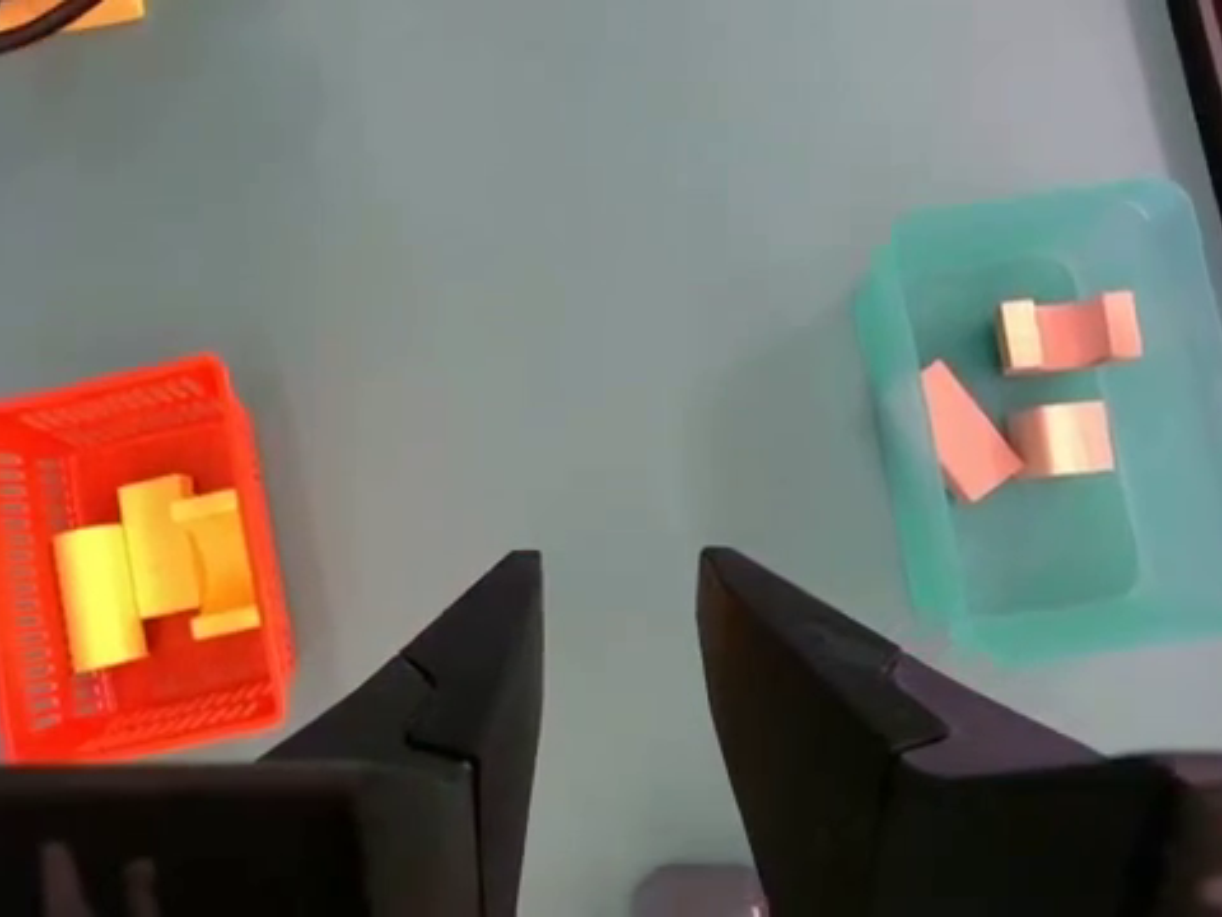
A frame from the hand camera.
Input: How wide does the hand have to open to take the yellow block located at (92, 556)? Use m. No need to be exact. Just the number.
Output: 0.03
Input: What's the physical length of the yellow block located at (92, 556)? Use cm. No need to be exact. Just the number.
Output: 6
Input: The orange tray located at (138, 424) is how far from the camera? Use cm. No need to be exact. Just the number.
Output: 37
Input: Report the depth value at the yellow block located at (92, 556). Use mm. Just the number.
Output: 354
